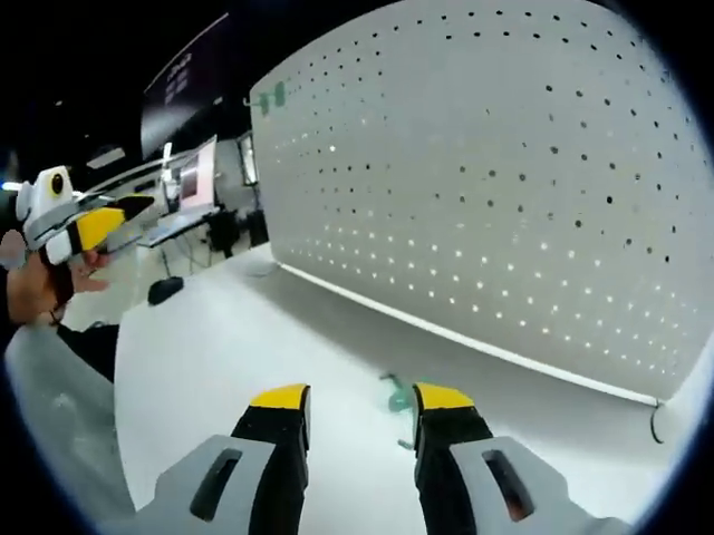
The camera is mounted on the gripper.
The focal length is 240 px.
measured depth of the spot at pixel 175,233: 0.513 m
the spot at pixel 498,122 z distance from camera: 0.129 m
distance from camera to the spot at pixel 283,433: 0.066 m
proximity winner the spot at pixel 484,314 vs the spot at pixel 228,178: the spot at pixel 484,314
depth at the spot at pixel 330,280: 0.355 m
